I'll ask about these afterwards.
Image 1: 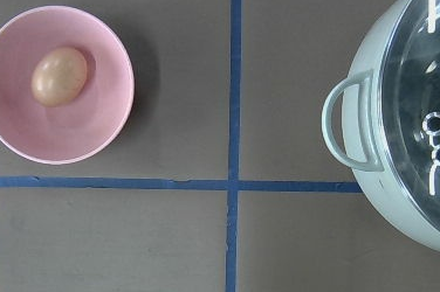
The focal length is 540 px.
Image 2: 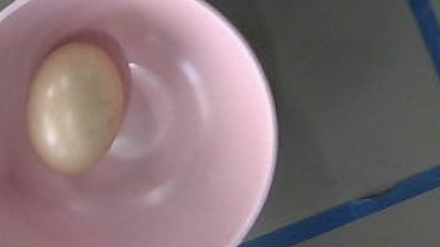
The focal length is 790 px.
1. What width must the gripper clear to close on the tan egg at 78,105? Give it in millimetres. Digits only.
44
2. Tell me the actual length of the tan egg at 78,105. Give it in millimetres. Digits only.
62
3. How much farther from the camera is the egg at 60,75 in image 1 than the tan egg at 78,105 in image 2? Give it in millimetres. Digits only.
146
